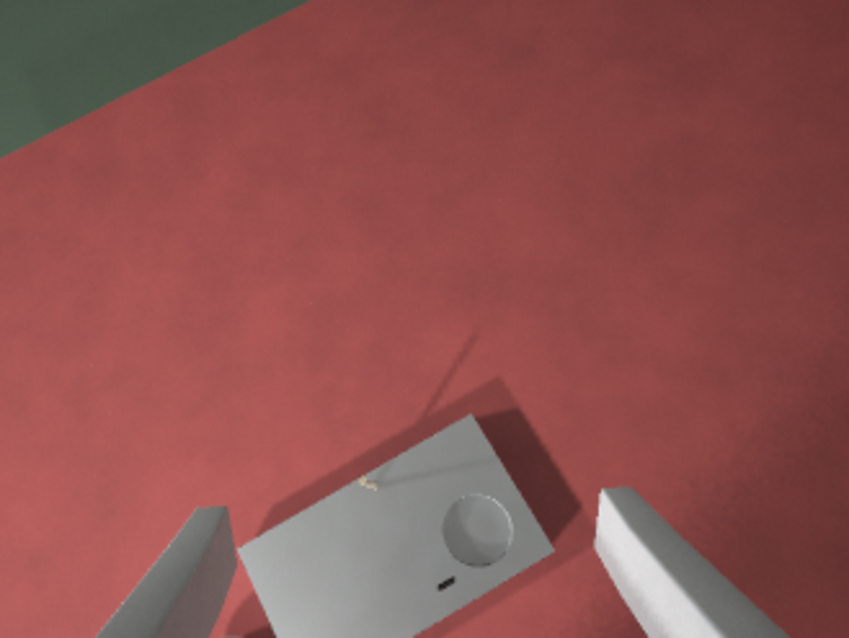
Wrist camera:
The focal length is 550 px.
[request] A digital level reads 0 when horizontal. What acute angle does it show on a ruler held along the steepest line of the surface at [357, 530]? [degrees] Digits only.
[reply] 0
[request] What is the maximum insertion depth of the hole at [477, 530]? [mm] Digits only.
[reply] 13
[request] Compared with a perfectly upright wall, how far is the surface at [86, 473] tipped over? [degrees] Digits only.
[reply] 90
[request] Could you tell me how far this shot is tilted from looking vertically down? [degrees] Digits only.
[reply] 20
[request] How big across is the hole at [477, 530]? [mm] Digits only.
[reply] 48
